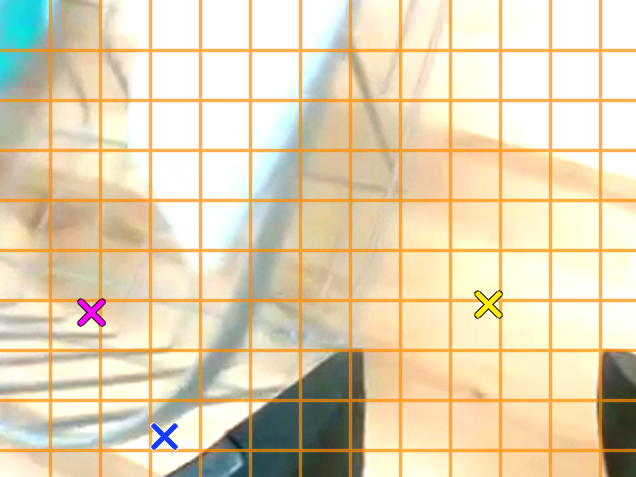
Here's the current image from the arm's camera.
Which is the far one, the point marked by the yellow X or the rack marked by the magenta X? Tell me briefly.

The rack marked by the magenta X sits farther back.

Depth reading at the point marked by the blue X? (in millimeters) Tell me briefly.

About 284 millimetres from the camera.

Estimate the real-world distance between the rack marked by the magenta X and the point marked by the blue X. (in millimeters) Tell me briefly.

Best guess: 66 millimetres.

